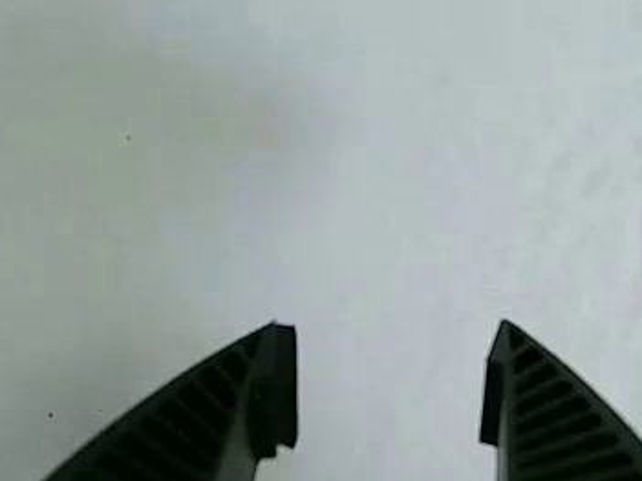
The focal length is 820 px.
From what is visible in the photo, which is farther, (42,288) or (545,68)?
(42,288)

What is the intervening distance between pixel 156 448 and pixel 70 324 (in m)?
0.135

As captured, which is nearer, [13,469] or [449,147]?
[449,147]

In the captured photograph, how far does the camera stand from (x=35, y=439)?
234 millimetres

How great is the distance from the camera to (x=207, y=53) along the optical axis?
0.212 metres

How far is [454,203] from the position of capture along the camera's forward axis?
0.652 ft

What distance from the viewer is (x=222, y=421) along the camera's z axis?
0.363 ft

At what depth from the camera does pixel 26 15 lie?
0.224m

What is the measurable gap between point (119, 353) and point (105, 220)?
0.036 metres

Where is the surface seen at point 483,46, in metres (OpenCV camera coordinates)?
(0.038, -0.046, 0.194)

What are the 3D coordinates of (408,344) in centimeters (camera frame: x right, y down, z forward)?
(2.2, 2.6, 20.4)

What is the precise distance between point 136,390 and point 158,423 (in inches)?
4.85

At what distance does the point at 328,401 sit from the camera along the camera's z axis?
0.211 m

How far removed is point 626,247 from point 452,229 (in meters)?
0.040

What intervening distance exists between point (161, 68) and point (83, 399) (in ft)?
0.304

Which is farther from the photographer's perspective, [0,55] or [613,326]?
[0,55]

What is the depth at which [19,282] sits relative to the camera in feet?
0.759

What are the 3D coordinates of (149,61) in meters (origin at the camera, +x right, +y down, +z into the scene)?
(-0.045, -0.047, 0.216)

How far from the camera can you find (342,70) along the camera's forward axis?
0.666ft

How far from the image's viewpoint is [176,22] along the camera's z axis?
8.40 inches

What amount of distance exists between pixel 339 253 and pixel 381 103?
0.127ft
